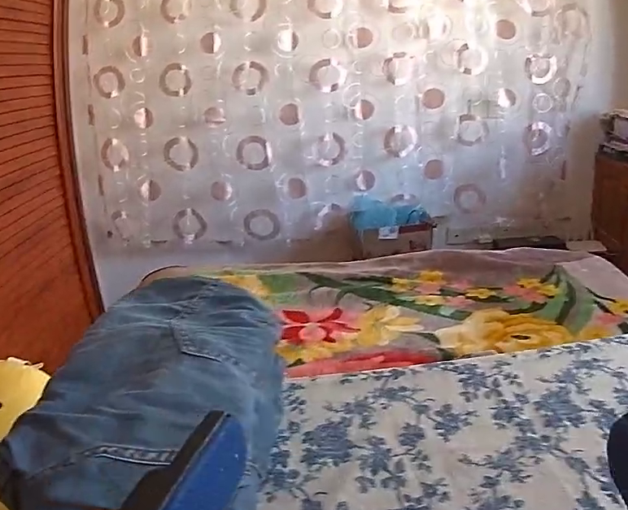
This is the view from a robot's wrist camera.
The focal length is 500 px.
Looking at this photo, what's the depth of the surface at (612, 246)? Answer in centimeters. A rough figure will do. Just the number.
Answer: 201
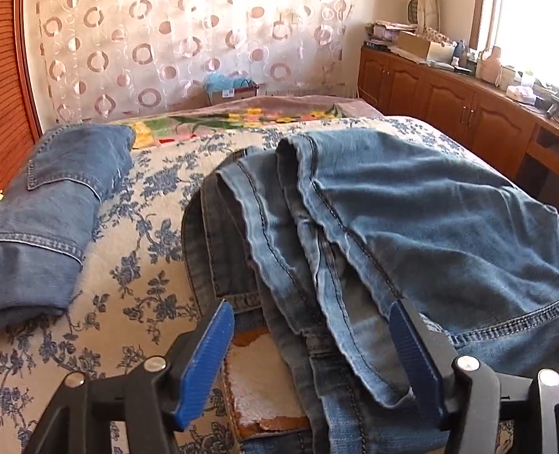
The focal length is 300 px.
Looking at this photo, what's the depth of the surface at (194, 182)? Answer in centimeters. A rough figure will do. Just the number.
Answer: 33
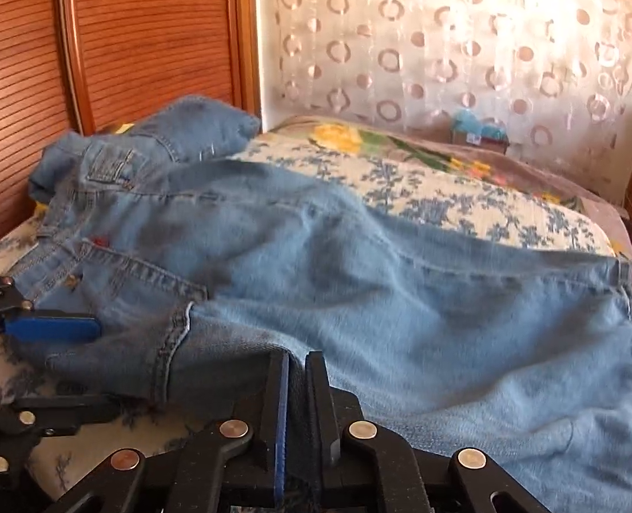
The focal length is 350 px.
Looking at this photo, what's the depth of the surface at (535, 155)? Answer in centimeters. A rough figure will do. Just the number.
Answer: 167
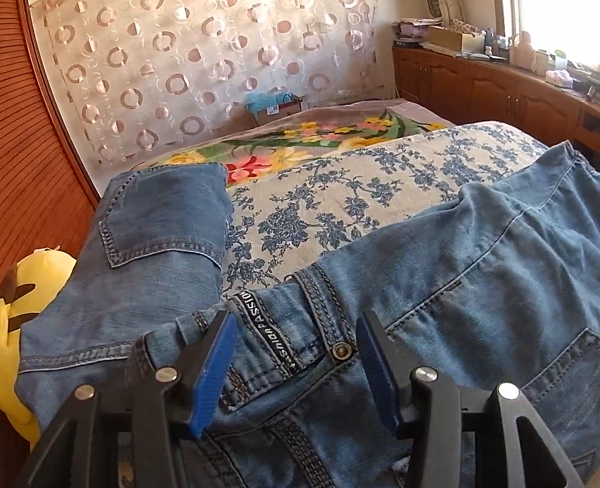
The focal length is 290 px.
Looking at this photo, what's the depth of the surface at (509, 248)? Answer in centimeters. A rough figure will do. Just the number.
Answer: 15
